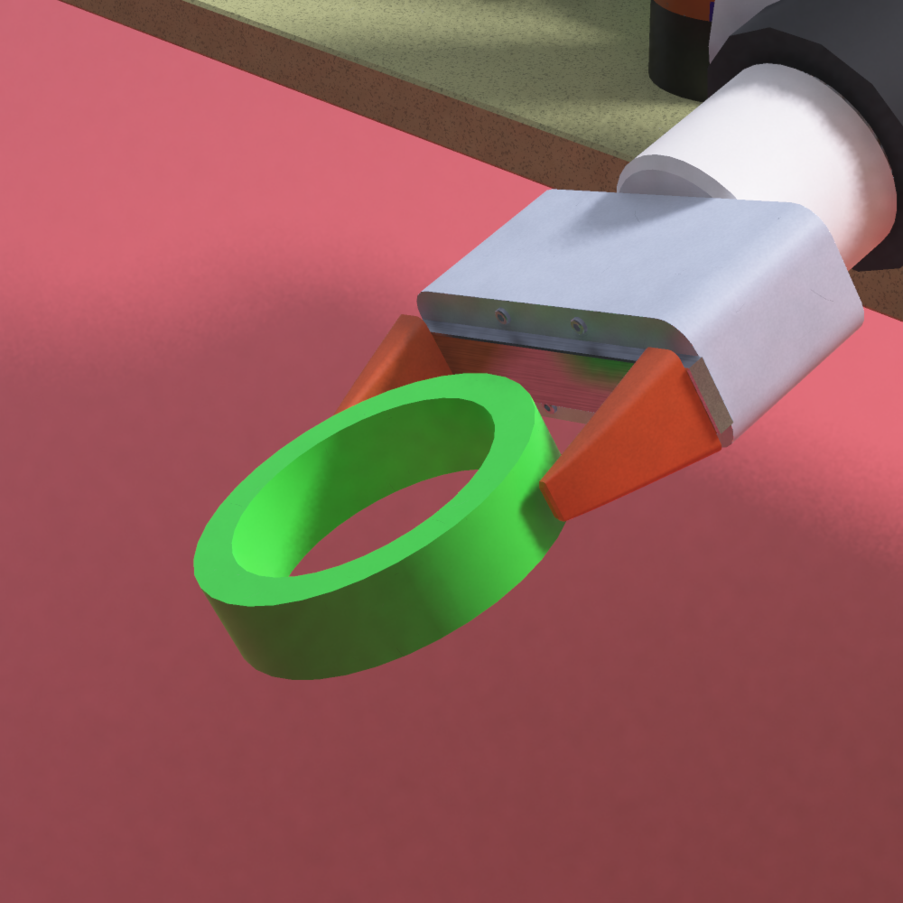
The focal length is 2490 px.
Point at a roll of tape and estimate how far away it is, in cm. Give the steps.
Location: (404, 572)
Edge pixels: (222, 623), (549, 432)
Apparent span = √((549 − 222)² + (623 − 432)²) = 379 px
Real span ≈ 9.6 cm
Distance from the camera = focal length × real span ÷ apparent span = 2490 × 9.6 ÷ 379 = 63.1 cm
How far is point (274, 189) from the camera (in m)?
2.832
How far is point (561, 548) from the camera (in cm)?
212.6
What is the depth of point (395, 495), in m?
2.209
